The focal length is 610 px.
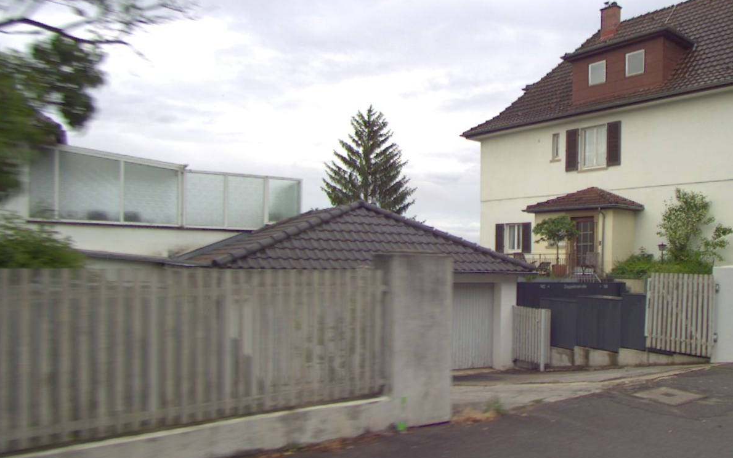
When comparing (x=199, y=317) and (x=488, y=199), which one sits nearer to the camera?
(x=199, y=317)

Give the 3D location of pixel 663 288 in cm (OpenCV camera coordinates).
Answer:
(537, 103, 1057)

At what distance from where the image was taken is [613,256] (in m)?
20.5

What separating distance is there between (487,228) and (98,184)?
1644 cm

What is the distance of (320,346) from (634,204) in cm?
1872

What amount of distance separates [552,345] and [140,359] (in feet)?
35.3

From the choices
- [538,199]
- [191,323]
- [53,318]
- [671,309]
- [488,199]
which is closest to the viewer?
[53,318]

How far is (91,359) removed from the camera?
381 centimetres

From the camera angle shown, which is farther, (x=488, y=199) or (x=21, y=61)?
(x=488, y=199)

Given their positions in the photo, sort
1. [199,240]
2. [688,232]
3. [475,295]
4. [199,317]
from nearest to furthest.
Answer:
[199,317] < [475,295] < [199,240] < [688,232]

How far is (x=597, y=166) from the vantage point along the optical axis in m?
22.8

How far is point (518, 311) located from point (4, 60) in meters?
12.0

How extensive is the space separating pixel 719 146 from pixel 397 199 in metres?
21.8

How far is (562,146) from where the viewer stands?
79.3ft

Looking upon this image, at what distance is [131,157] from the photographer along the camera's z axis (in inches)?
667

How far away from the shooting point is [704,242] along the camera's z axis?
1921 centimetres

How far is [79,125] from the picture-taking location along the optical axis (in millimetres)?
4321

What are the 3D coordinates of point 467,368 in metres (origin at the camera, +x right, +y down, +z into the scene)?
(2.36, 3.13, 13.90)

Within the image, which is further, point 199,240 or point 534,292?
point 199,240

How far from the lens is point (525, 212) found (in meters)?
25.6

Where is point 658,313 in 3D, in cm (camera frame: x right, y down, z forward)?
(531, 148, 1061)

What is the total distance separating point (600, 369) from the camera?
9808mm

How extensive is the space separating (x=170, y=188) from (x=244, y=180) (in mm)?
1998
